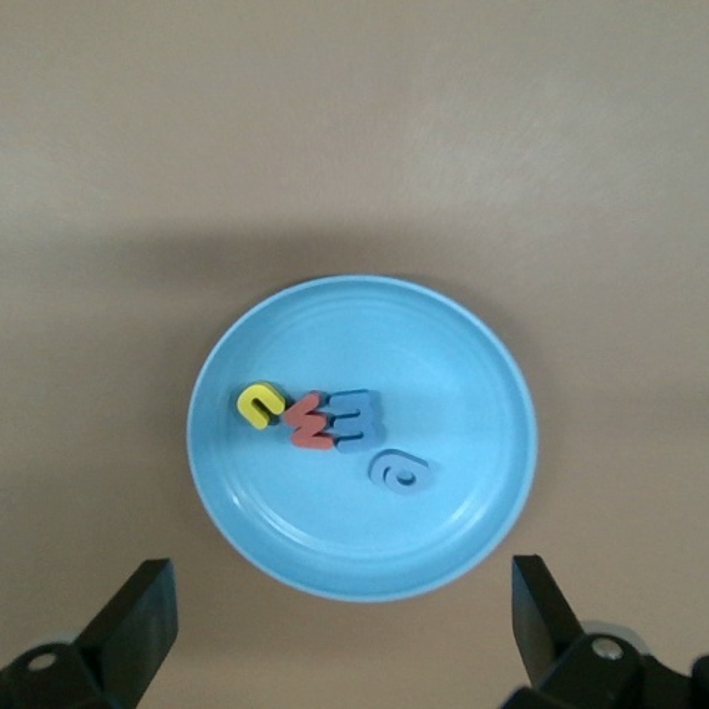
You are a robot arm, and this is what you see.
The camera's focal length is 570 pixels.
Question: how much sideways and how much vertical for the gripper to target the yellow letter at 260,406
[centimetres] No need to be exact.
Answer: Jog 6cm left and 1cm up.

Question: From the tips of the fingers, how far is it to the red letter at 309,421 (centimetres)? No need to be exact.
Answer: About 18cm straight-line.

Question: How far are the gripper fingertips from the blue plate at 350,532 (centimetres)? No need to be exact.
Answer: Close to 20cm.

Question: Given the gripper's current pointing direction, how far ahead of the fingertips is the yellow letter at 260,406 (centimetres)? No need to be exact.
Answer: About 18cm, forward only.

